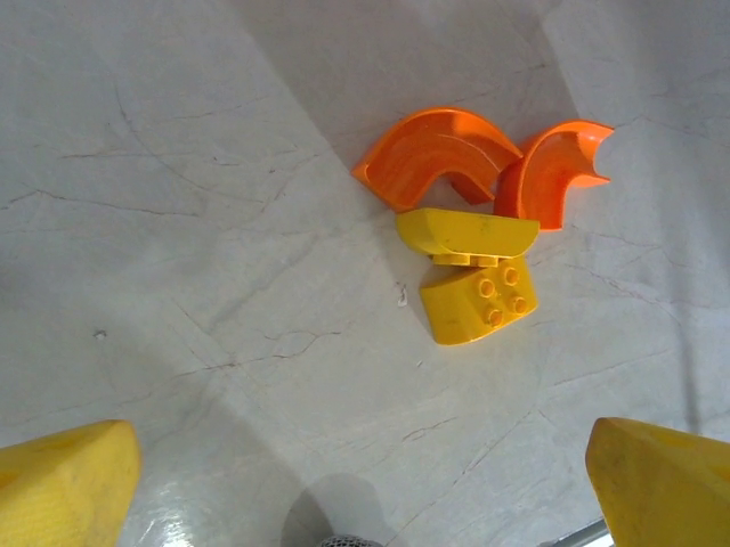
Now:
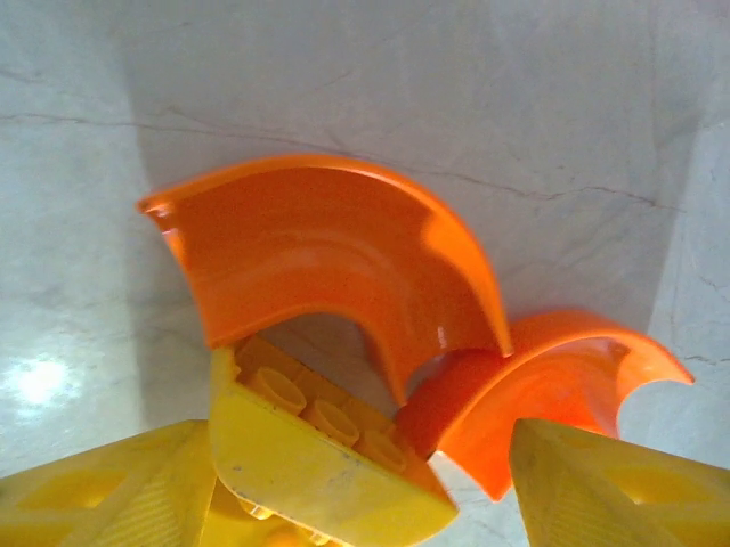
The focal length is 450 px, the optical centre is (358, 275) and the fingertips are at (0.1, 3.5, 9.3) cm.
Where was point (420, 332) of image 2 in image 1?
[484, 168]
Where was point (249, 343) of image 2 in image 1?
[418, 205]
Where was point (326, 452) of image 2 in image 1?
[476, 218]
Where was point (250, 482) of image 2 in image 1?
[455, 244]
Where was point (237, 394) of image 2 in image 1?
[432, 211]
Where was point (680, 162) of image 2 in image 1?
[543, 41]
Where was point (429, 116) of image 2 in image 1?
[429, 84]
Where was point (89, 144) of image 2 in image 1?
[321, 163]
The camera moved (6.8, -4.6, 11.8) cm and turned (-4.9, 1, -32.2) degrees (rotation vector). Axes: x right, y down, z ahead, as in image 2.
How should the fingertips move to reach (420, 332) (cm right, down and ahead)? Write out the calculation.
In image 1: (484, 168)
Lens distortion: small
Without the rotation = (484, 168) rotated by (4.9, -1, 32.2) degrees = (527, 213)
Parallax in y = 213 - 332 = -119 px
Pixels from centre = 213 - 275 = -62 px
Depth = (focal length · move down - pixels from centre · move ahead) / parallax = (450 · (-4.6) - (-62) · 11.8) / (-119) = (-2070 - (-731.6)) / (-119) = -1338.4 / (-119) = 11.2 cm
Right of the camera = (x - centre x) · depth / focal length = (420 - 358) · 11.2 / 450 = 1.5 cm
Down from the camera = (y - centre y) · depth / focal length = (332 - 275) · 11.2 / 450 = 1.4 cm
From the fingertips = (right, down, depth) - fingertips = (1.5, 1.4, 11.2) - (0.1, 3.5, 9.3) = (1.4, -2.1, 1.9) cm
Between the fingers? no
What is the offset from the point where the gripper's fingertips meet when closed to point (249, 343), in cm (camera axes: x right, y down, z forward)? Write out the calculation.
In image 1: (418, 205)
Lens distortion: small
Without the rotation = (418, 205) rotated by (4.9, -1, 32.2) degrees = (450, 209)
Parallax in x = 450 - 249 = 201 px
Pixels from centre = 450 - 358 = 92 px
Depth = (focal length · move right - pixels from centre · move ahead) / parallax = (450 · 6.8 - 92 · 11.8) / 201 = (3060 - 1085.6) / 201 = 1974.4 / 201 = 9.8 cm
Right of the camera = (x - centre x) · depth / focal length = (249 - 358) · 9.8 / 450 = -2.4 cm
Down from the camera = (y - centre y) · depth / focal length = (343 - 275) · 9.8 / 450 = 1.5 cm
From the fingertips = (right, down, depth) - fingertips = (-2.4, 1.5, 9.8) - (0.1, 3.5, 9.3) = (-2.5, -2.0, 0.5) cm
Between the fingers? maybe
